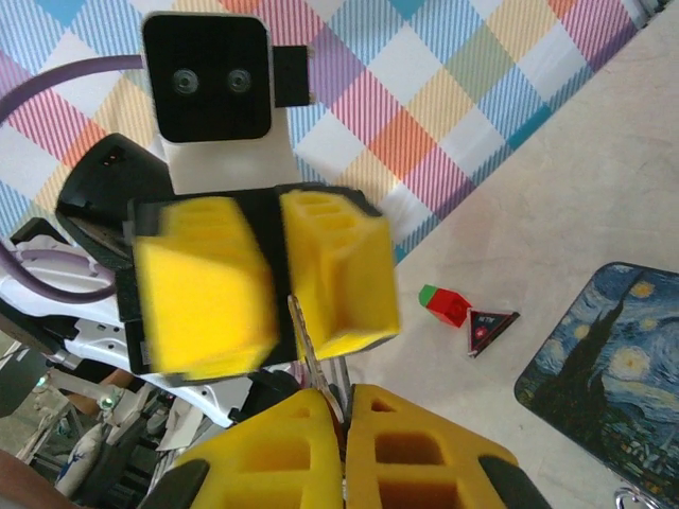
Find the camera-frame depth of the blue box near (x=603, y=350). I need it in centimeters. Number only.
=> 27.5
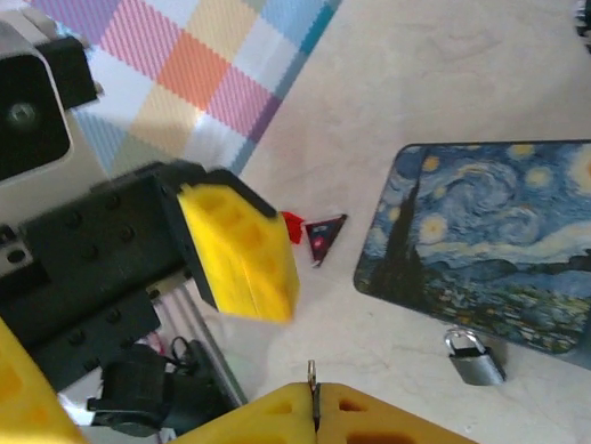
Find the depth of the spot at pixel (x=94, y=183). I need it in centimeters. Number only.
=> 18.4
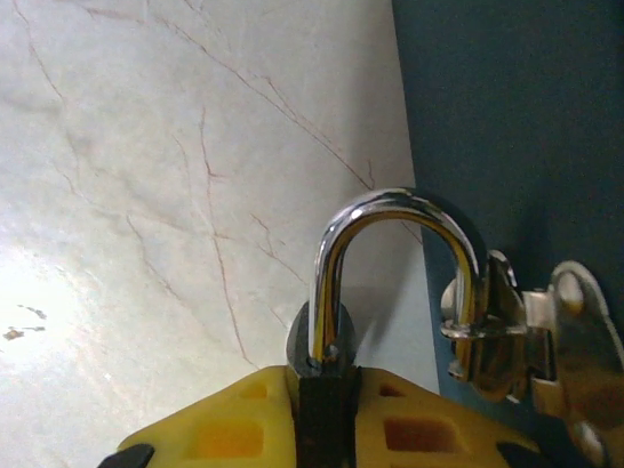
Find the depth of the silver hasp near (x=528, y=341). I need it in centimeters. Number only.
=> 6.4
